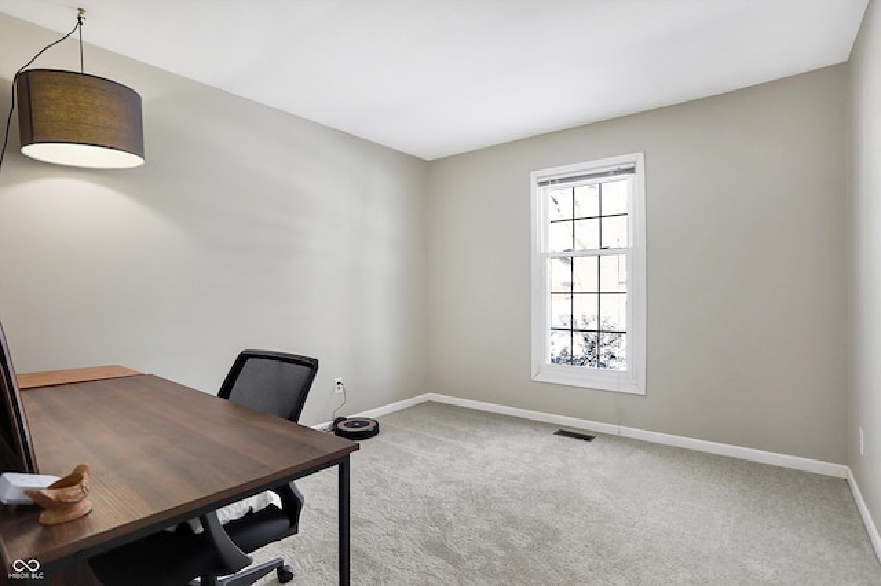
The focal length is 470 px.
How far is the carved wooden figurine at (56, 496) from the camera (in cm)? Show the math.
Opposite edges: (27, 495), (89, 469)
Physical span ≈ 13.1 cm
Span in pixels = sqrt((89 - 27)^2 + (495 - 469)^2) = 67 px
Distance = focal length * physical span / span in pixels = 470 * 13.1 / 67 = 91.9 cm
